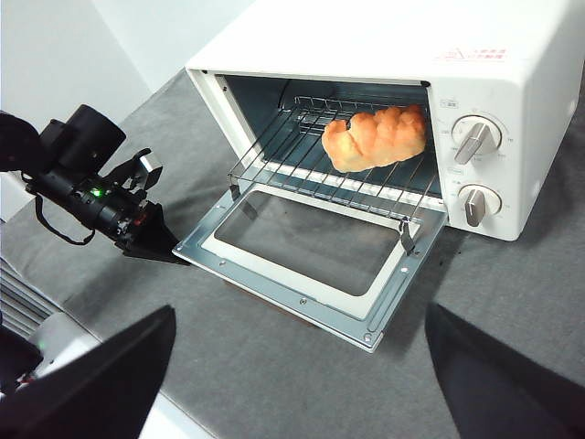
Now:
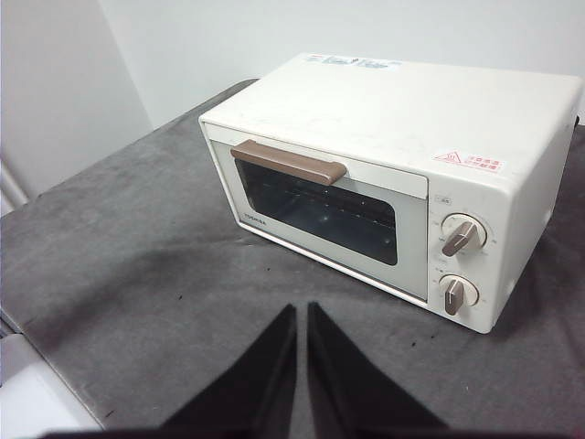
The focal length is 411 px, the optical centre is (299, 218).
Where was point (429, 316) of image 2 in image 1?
[453, 233]
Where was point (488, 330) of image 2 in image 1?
[516, 236]
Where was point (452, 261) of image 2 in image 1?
[468, 169]
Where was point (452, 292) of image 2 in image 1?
[471, 202]
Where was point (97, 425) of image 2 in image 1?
hidden
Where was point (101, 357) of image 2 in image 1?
hidden
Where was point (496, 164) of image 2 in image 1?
[503, 52]
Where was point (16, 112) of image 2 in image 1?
[19, 102]
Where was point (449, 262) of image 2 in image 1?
[465, 171]
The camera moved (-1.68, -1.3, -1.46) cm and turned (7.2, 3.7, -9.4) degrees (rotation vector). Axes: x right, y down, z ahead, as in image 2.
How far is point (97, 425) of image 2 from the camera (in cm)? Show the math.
Match in image 1: hidden, so can't triangulate
Depth ≈ 43.3 cm
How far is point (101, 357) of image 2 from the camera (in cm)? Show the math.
Match in image 1: hidden, so can't triangulate
Depth ≈ 50.0 cm
